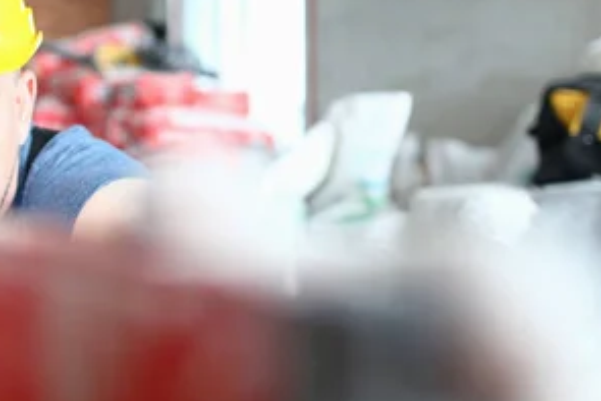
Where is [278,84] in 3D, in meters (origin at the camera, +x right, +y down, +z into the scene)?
(-0.14, -0.69, 5.13)

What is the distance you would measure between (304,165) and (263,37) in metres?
2.61

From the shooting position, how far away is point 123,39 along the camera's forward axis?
3.99 metres

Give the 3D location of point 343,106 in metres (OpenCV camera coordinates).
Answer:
(0.14, -0.31, 2.89)

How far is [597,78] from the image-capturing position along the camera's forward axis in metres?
2.50

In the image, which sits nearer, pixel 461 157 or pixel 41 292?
pixel 41 292

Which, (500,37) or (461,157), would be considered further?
(500,37)

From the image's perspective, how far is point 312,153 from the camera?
9.11ft

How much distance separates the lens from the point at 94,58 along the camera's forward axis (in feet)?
12.8

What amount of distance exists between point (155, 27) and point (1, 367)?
14.6ft

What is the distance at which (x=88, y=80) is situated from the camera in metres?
3.68

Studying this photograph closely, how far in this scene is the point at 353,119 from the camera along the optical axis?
2818 millimetres

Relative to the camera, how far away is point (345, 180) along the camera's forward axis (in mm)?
2744

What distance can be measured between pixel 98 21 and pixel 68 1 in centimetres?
28

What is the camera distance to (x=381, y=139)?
275 centimetres

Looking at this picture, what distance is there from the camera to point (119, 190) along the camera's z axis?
2.54ft

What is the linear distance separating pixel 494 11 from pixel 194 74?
52.6 inches

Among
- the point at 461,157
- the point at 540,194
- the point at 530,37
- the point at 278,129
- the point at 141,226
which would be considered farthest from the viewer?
the point at 278,129

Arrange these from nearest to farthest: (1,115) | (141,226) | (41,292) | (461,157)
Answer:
(41,292) < (141,226) < (1,115) < (461,157)

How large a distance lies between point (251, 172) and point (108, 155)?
772 millimetres

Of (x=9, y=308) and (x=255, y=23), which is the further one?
(x=255, y=23)

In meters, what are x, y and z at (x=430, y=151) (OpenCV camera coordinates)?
(0.45, -0.17, 3.03)

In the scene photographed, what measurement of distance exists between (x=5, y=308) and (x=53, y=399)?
0.11 feet
